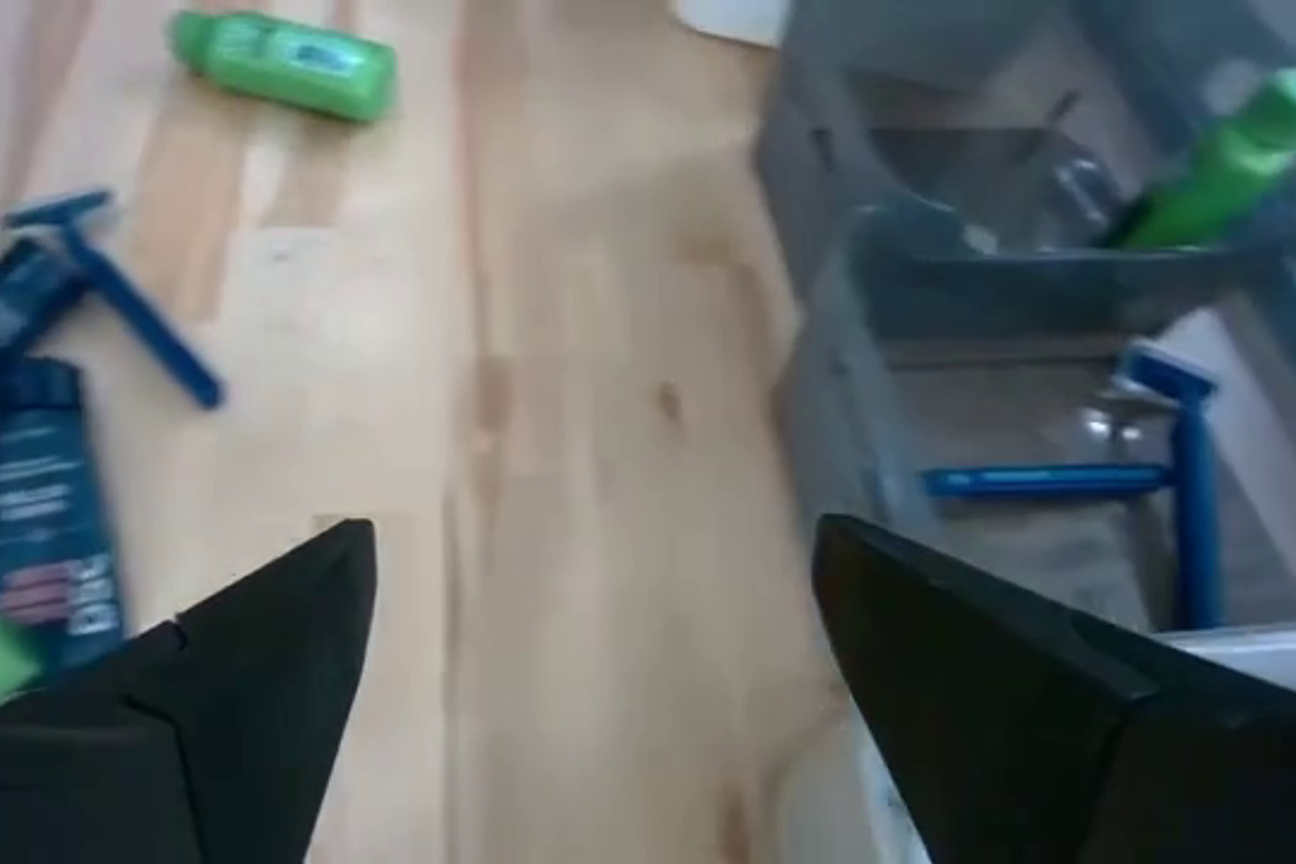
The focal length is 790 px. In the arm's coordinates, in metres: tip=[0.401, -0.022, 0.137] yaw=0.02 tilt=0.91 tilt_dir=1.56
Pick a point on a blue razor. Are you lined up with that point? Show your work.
Blue razor: pixel (130, 308)
Spot straight below the gripper: (555, 748)
Gap right in the image ≈ -0.157 m
Gap up in the image ≈ 0.146 m
Image right, in the arm's axes = (cos(yaw), sin(yaw)) = (cos(0.02), sin(0.02)) = (1.000, 0.020)
Image up, in the arm's axes = (-sin(yaw), cos(yaw)) = (-0.020, 1.000)
Move = gap right · image right + gap up · image up = -0.157 · (1.000, 0.020) + 0.146 · (-0.020, 1.000) = (-0.160, 0.143) m
Goal = tip + move = (0.401, -0.022) + (-0.160, 0.143) = (0.241, 0.121) m
Length of the move = √((-0.160)² + 0.143²) = 0.215 m
Lined up (within 0.02 m)? 0.215 ≥ 0.02, so no
